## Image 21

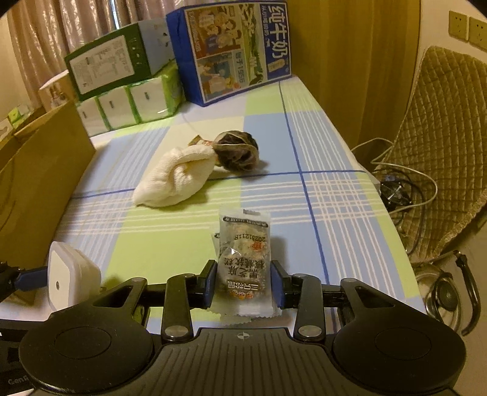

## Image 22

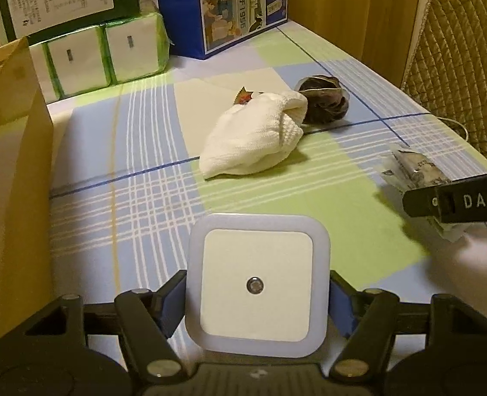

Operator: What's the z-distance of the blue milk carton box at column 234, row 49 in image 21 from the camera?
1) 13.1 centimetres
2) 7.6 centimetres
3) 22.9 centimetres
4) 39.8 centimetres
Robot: 4)
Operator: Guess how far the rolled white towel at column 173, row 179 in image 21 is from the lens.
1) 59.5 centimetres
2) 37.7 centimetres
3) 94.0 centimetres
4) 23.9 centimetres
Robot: 4)
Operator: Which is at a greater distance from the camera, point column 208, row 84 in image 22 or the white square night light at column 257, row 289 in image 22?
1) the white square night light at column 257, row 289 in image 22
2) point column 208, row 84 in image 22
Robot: 2)
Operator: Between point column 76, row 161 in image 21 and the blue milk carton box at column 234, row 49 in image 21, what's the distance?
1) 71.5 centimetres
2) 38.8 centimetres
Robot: 2)
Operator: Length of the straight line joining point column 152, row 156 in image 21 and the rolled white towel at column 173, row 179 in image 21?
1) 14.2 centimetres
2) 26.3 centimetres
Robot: 1)
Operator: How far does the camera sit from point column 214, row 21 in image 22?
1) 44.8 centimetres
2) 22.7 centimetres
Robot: 1)
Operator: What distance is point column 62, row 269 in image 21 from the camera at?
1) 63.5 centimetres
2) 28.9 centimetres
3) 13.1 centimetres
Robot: 3)
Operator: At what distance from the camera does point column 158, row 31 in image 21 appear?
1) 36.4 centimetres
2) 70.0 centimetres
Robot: 1)
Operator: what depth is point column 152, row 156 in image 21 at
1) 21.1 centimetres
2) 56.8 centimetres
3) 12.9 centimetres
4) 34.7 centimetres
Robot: 4)
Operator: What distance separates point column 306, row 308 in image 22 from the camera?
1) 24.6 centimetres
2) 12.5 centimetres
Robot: 2)
